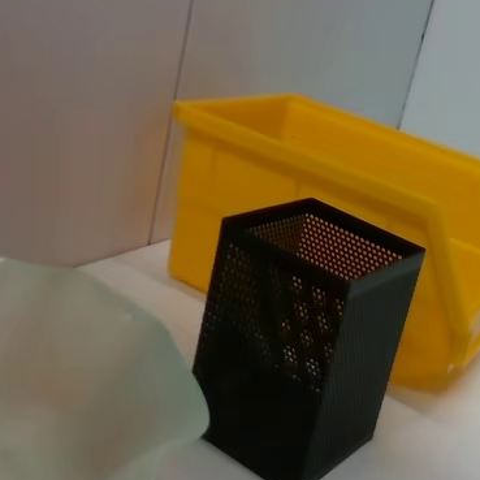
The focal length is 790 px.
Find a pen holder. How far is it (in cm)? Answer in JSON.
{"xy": [306, 360], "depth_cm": 34.3}
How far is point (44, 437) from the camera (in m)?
0.349
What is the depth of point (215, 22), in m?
0.553
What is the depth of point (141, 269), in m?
0.538
